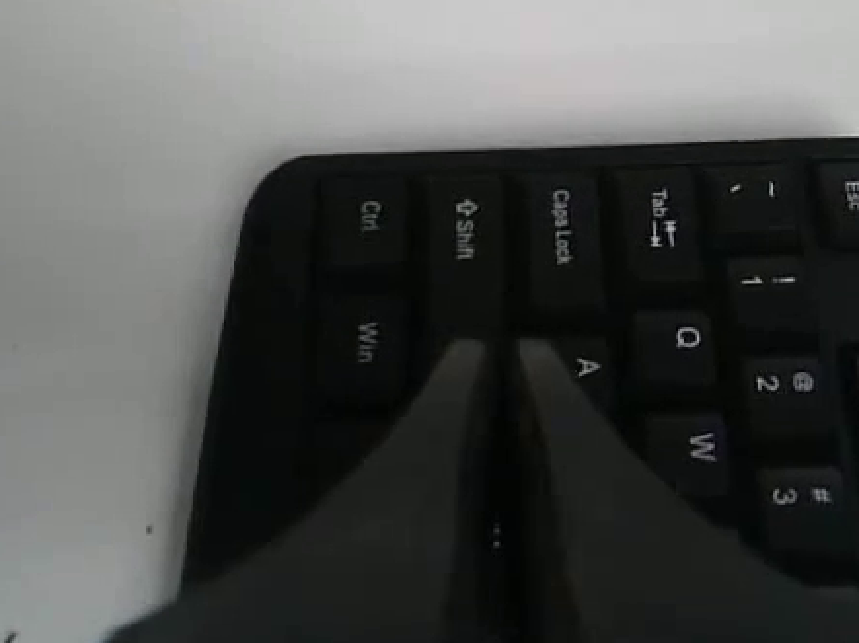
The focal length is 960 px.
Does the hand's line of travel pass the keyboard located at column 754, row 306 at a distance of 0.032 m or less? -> no
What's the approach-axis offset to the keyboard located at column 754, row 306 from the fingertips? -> 6.0 cm
